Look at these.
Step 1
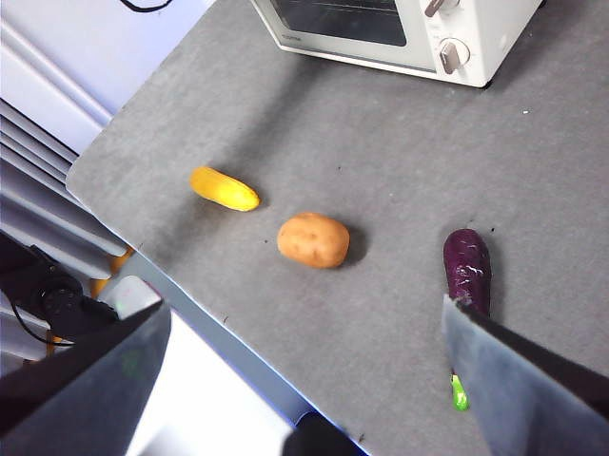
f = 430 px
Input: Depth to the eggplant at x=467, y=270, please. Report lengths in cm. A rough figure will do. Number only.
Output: 40
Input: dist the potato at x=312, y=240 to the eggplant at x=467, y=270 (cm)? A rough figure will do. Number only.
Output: 16
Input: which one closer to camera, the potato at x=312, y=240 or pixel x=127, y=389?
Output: pixel x=127, y=389
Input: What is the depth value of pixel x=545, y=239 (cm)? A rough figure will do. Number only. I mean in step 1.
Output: 43
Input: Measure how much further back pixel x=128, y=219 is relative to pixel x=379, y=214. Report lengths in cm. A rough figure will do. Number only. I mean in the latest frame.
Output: 19
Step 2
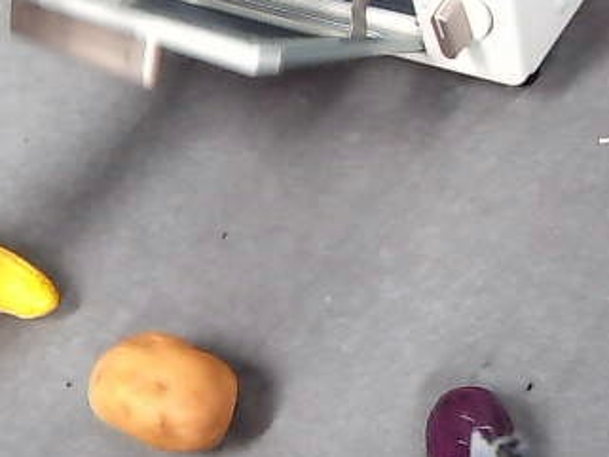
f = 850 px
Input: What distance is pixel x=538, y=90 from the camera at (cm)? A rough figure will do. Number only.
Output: 55
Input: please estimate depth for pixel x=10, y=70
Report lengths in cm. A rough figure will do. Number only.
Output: 72
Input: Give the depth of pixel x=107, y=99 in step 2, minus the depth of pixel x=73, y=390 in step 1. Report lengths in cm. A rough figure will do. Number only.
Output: 58
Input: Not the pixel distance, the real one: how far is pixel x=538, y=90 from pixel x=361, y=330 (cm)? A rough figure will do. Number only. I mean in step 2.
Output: 19
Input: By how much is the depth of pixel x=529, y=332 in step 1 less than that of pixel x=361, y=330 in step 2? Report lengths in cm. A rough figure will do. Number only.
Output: 10
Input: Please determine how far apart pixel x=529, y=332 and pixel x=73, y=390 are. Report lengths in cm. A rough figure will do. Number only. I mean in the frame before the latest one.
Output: 40
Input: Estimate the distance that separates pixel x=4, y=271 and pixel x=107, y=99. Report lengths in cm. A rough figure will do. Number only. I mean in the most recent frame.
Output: 18
